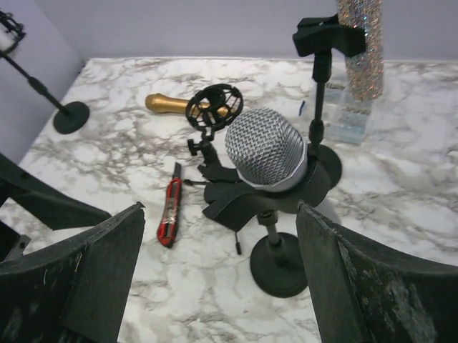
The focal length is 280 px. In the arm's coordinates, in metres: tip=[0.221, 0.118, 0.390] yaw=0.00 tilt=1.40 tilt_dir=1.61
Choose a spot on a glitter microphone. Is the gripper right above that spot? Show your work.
Glitter microphone: pixel (368, 75)
Going straight down, the gripper lands at: (275, 295)
Error right in the picture: about 0.141 m
Error up in the picture: about 0.192 m
Picture right, in the arm's axes = (cos(yaw), sin(yaw)) = (cos(0.00), sin(0.00)) = (1.000, 0.000)
Picture up, in the arm's axes = (-sin(yaw), cos(yaw)) = (0.000, 1.000)
Move = error right * picture right + error up * picture up = 0.141 * (1.000, 0.000) + 0.192 * (0.000, 1.000) = (0.141, 0.192) m
Goal = tip + move = (0.221, 0.118) + (0.141, 0.192) = (0.362, 0.310) m
Distance to move = sqrt(0.141^2 + 0.192^2) = 0.238 m
Lined up (within 0.02 m)? 0.238 >= 0.02, so no
